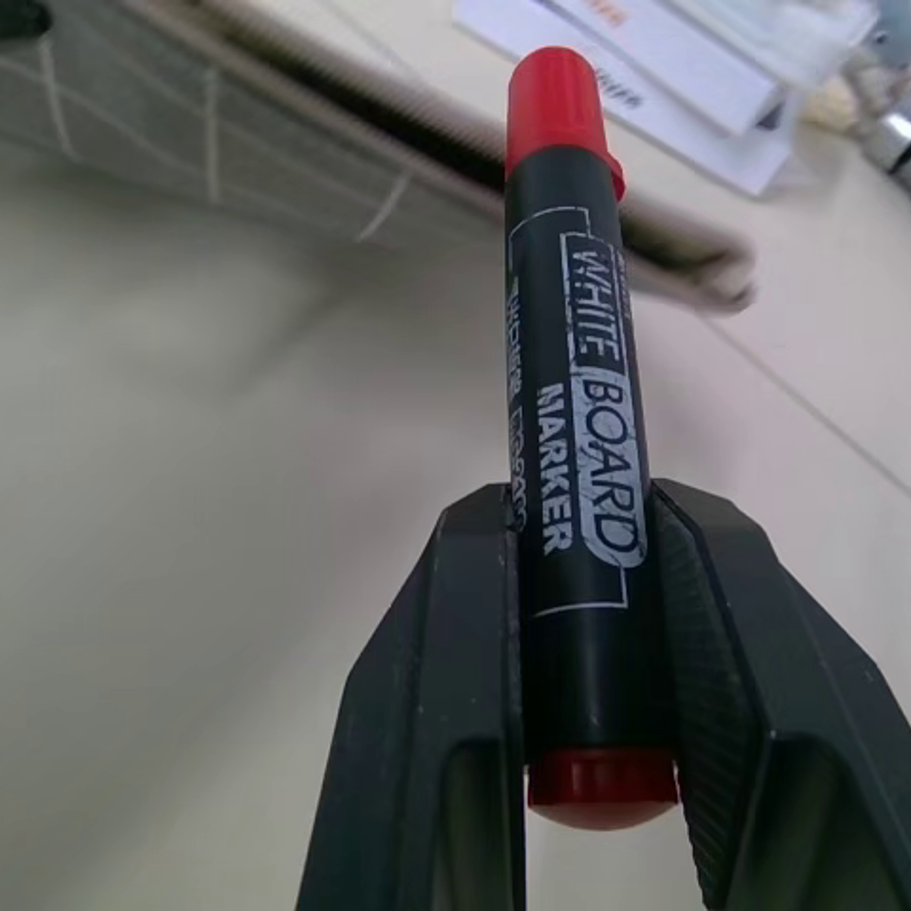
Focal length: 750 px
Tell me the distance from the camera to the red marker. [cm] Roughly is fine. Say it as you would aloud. nine centimetres
